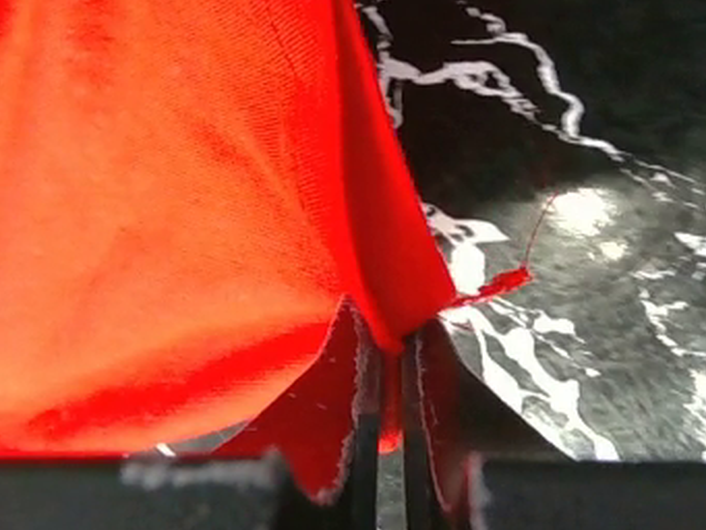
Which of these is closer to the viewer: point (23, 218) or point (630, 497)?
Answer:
point (630, 497)
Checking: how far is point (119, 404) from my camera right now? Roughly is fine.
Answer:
approximately 21 cm
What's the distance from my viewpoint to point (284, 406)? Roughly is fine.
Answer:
approximately 10 cm
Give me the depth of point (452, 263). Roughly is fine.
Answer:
approximately 17 cm
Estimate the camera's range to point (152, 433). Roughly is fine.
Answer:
approximately 21 cm
